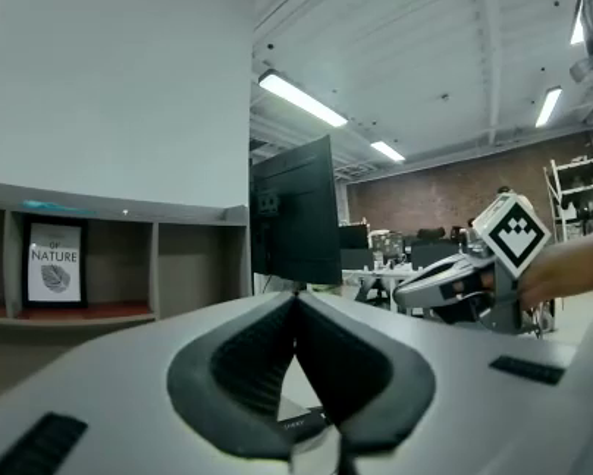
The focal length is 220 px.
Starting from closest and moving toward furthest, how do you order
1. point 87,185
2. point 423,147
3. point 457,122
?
1. point 87,185
2. point 457,122
3. point 423,147

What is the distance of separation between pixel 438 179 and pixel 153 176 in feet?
16.694

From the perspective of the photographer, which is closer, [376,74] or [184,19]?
[184,19]

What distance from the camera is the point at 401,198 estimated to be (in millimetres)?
4624

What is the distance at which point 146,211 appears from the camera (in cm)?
52.4

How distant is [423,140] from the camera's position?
3.700m

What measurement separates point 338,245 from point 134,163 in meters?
0.835

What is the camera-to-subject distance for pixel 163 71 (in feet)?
1.691

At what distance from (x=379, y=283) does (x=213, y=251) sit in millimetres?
2990

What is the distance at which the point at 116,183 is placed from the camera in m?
0.468

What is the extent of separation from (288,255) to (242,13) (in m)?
1.283

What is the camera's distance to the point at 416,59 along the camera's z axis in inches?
65.21

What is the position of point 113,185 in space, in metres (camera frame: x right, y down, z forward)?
(-0.472, -0.113, 0.463)

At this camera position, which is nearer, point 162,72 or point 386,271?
point 162,72

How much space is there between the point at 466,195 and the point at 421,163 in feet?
3.782

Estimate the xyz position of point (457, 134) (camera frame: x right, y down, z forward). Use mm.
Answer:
(3121, -1834, 3398)

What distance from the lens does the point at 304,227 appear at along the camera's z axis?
3.593 feet

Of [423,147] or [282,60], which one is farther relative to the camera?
[423,147]

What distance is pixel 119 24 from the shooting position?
374mm

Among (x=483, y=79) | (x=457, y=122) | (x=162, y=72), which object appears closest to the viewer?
(x=162, y=72)

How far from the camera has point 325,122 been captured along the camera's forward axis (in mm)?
2941

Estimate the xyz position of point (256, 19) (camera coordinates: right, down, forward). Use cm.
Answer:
(-32.0, -168.9, 120.0)

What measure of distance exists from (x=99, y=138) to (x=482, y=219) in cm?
80.6
